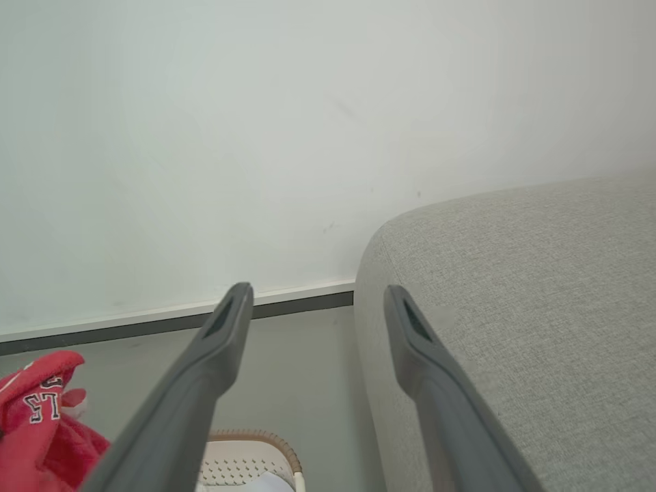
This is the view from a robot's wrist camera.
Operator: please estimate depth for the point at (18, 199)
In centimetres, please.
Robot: 61
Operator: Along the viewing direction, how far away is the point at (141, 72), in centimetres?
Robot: 54
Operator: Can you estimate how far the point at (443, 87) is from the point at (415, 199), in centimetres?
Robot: 20
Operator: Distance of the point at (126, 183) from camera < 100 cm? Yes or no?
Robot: yes
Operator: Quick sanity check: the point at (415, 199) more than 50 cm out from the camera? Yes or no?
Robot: yes
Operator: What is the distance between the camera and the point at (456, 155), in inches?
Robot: 25
